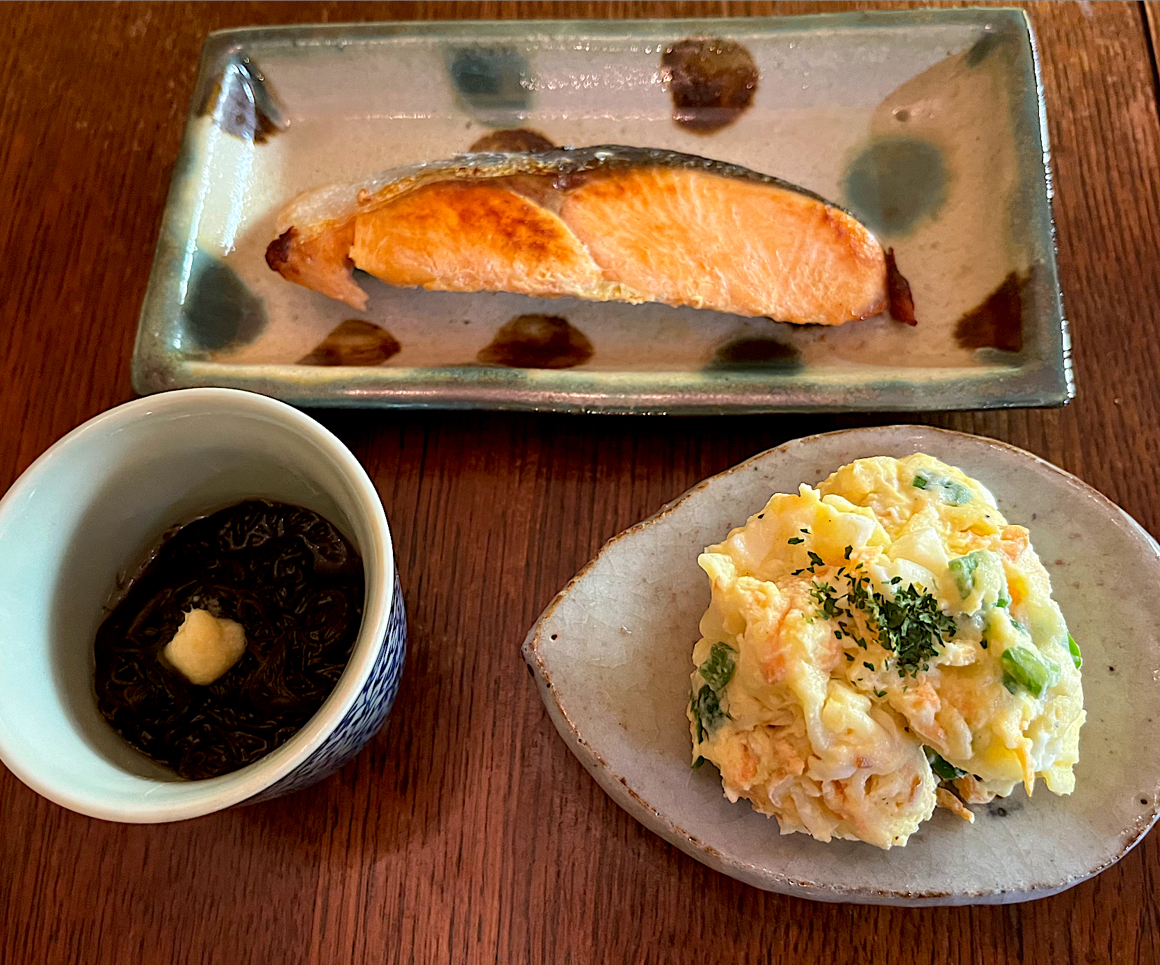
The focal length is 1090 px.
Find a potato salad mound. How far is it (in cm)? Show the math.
Location: (883, 655)
Edges: (695, 662), (1078, 649)
Size in the image = √((1078 - 695)² + (662 - 649)²) = 383 px
True size ≈ 7.2 cm
Distance from the camera = focal length × true size / size in the image = 1090 × 7.2 / 383 = 20.5 cm
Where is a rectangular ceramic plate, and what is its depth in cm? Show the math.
Location: (607, 85)
Edges: (168, 217), (1045, 210)
Size in the image = √((1045 - 168)² + (217 - 210)²) = 877 px
True size ≈ 23.2 cm
Distance from the camera = focal length × true size / size in the image = 1090 × 23.2 / 877 = 28.8 cm
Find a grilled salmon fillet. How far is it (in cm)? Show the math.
Location: (590, 234)
Edges: (279, 220), (883, 253)
Size in the image = √((883 - 279)² + (253 - 220)²) = 605 px
True size ≈ 15.5 cm
Distance from the camera = focal length × true size / size in the image = 1090 × 15.5 / 605 = 27.9 cm
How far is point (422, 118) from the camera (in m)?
0.312
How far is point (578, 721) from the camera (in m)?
0.213
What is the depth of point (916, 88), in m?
0.298
